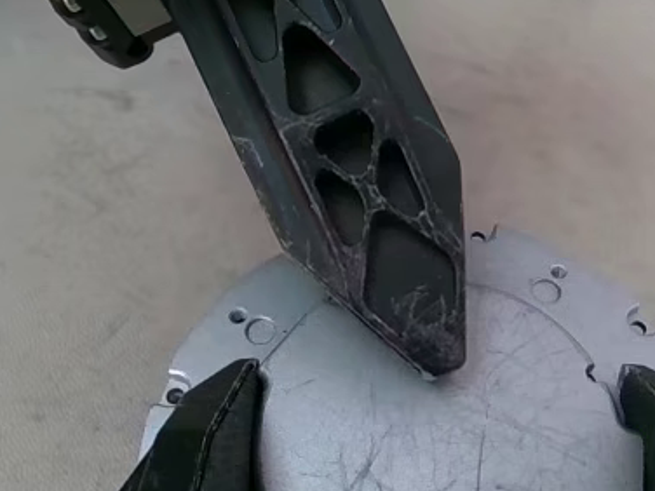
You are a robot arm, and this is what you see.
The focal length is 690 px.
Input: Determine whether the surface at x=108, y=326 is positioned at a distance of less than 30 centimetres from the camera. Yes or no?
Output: Yes.
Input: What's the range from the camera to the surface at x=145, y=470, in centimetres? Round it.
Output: 8 centimetres, roughly.
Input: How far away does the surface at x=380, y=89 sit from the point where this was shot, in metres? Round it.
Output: That's 0.10 metres.
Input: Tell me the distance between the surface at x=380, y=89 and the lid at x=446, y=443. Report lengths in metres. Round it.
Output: About 0.05 metres.
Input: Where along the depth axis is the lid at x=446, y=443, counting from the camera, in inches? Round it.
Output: I'd say 4 inches.
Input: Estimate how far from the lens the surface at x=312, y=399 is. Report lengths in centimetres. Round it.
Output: That's 10 centimetres.
